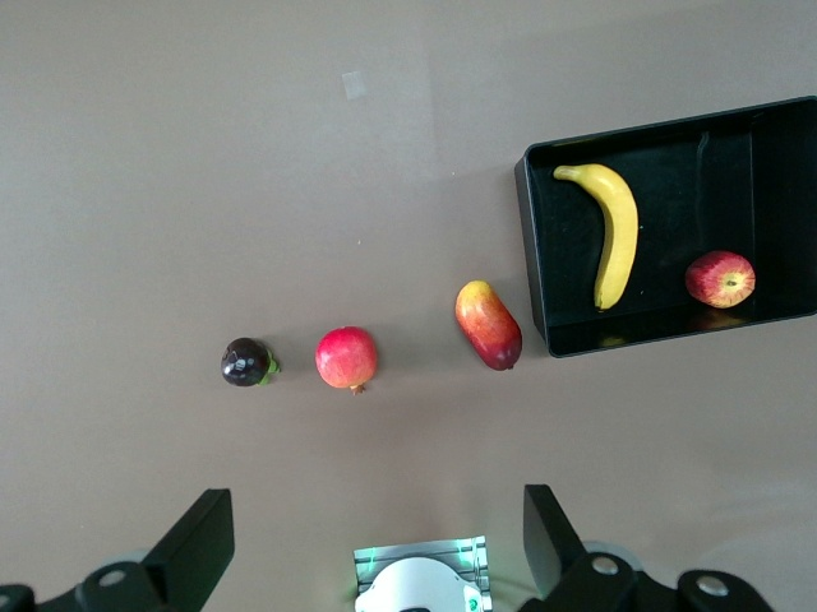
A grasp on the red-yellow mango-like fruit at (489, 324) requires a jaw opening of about 60 millimeters.
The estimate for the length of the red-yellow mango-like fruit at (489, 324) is 116 millimeters.
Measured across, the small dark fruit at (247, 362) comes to 61 millimeters.
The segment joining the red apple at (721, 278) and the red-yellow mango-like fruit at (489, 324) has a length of 285 millimeters.
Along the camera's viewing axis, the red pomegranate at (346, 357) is 606 millimeters out.
